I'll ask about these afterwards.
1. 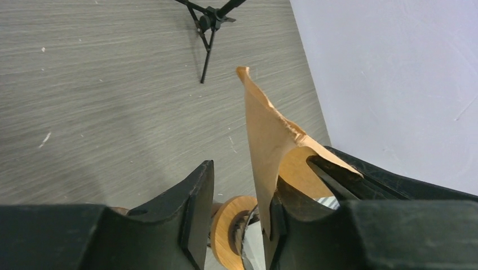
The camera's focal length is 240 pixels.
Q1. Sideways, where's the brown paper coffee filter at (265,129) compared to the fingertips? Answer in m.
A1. Roughly 0.015 m to the right for the brown paper coffee filter at (265,129).

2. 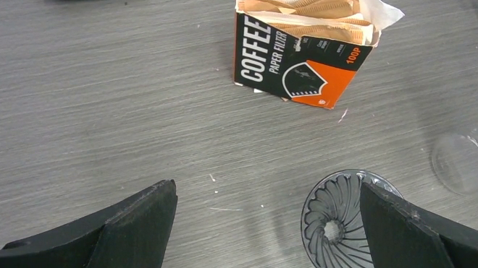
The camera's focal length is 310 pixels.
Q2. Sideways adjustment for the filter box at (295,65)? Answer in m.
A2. Something like 0.027 m to the right.

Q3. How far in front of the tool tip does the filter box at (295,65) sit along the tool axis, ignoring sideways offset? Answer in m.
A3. Something like 0.205 m.

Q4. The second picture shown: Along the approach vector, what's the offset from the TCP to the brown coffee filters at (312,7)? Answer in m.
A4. 0.203 m in the pointing direction.

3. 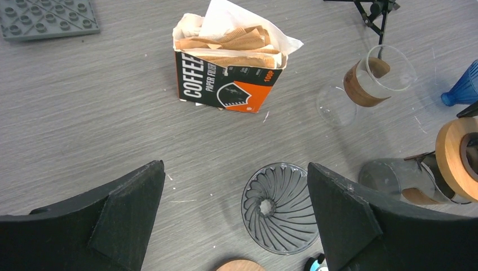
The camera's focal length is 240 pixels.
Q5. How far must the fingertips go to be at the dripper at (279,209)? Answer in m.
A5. Looks like 0.234 m.

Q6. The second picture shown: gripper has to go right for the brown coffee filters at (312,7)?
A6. yes

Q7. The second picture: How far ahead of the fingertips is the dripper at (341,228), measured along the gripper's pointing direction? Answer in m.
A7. 0.079 m ahead.

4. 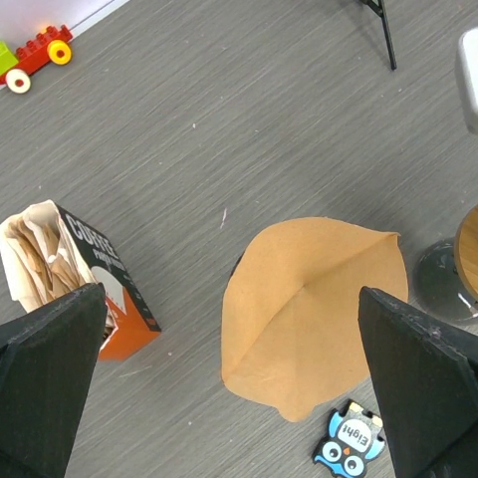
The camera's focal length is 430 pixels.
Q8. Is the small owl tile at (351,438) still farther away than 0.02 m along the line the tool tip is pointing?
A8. yes

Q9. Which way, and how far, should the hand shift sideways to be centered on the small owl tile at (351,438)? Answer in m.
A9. For the small owl tile at (351,438): 0.110 m to the right.

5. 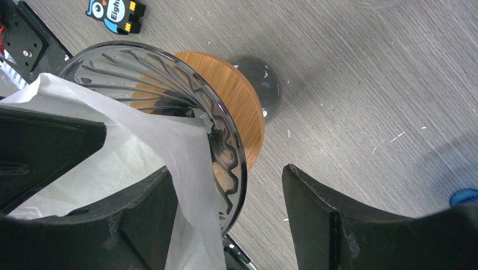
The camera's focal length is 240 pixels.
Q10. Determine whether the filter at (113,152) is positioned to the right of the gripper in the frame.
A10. no

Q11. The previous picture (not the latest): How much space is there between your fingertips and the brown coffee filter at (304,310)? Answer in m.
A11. I estimate 0.151 m.

